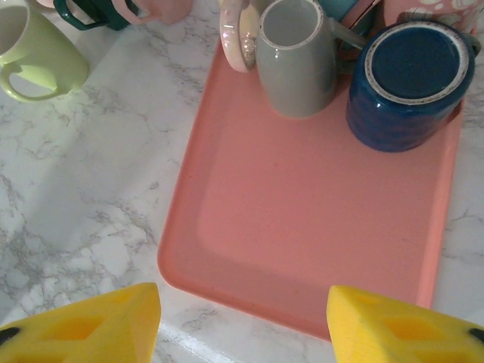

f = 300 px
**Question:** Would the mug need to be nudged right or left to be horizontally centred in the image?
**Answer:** left

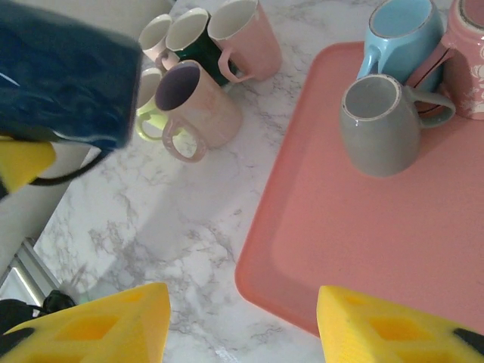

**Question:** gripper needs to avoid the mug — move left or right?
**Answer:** right

